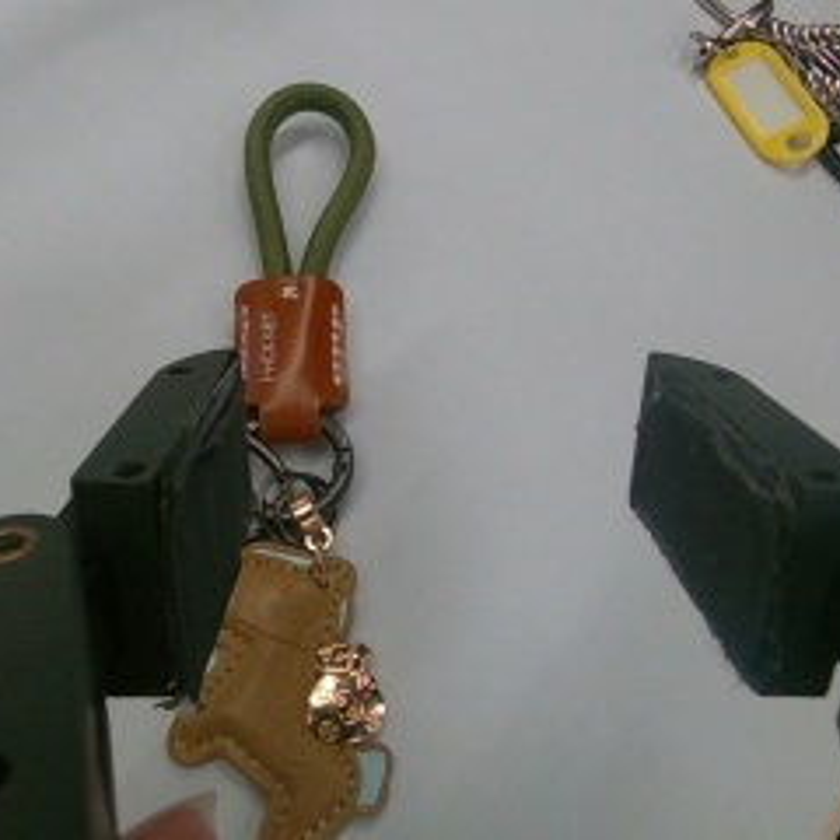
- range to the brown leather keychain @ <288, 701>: 14 cm.
